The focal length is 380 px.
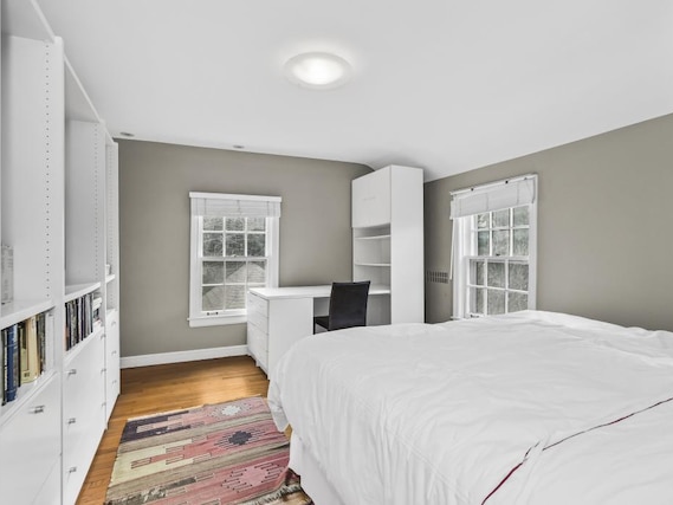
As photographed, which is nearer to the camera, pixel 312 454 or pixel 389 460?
pixel 389 460

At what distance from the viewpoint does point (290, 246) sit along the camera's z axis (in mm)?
4683

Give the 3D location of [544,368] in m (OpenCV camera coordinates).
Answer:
(0.79, 0.44, 1.42)

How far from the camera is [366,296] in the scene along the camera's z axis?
374 cm

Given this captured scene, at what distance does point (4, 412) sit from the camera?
1075 millimetres

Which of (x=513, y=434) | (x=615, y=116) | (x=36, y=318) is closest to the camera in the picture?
(x=513, y=434)

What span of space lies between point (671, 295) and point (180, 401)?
3.65 metres

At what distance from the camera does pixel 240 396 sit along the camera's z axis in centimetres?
325

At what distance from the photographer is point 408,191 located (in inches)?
170

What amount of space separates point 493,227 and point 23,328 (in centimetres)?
369

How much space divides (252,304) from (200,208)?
1218 mm

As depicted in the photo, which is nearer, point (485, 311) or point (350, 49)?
point (350, 49)

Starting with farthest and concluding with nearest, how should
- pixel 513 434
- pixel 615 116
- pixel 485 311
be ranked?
1. pixel 485 311
2. pixel 615 116
3. pixel 513 434

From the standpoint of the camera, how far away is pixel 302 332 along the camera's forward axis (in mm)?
3748

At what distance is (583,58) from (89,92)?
3414mm

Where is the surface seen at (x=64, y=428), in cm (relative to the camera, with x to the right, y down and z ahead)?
(-114, 74, 161)

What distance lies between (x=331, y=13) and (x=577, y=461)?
209 centimetres

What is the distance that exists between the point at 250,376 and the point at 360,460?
9.06ft

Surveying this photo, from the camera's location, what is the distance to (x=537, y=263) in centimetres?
326

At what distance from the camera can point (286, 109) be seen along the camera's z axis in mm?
3199

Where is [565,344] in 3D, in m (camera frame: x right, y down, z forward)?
(1.11, 0.44, 1.79)

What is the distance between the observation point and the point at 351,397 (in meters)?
1.34

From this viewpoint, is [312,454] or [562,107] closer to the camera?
[312,454]
